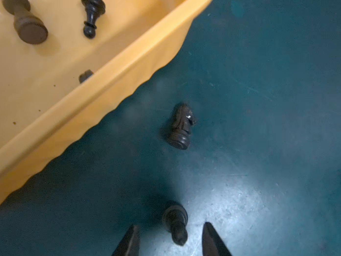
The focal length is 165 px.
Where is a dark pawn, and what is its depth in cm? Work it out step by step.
Position in the image: (174, 223)
Endpoints: (174, 204), (174, 243)
Apparent size = 243 - 204 = 39 px
True size ~ 2.6 cm
Distance = focal length * true size / apparent size = 165 * 2.6 / 39 = 11.0 cm
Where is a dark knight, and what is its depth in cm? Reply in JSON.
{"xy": [181, 127], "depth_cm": 11.5}
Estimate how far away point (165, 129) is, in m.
0.12
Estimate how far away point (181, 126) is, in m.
0.12
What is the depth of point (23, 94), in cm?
11.3
